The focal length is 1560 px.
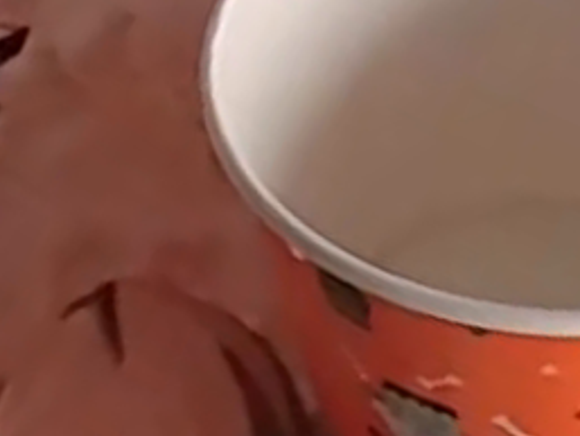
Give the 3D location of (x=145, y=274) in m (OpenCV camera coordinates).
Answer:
(-0.046, 0.018, 0.497)

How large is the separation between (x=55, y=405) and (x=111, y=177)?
3.51 inches

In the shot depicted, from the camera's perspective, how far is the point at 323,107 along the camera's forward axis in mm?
423

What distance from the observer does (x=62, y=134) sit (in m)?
0.542

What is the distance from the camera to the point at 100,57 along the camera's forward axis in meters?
0.565

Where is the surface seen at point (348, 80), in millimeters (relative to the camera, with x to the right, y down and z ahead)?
(16, -37, 418)

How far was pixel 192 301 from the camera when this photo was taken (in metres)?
0.487

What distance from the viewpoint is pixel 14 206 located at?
0.523m

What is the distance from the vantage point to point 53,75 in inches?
22.29

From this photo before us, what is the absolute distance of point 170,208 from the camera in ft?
1.673

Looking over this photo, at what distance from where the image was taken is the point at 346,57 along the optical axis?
413mm

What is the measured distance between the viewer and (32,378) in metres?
0.476

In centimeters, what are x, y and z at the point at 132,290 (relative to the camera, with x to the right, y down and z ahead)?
(-5.0, 2.3, 49.4)
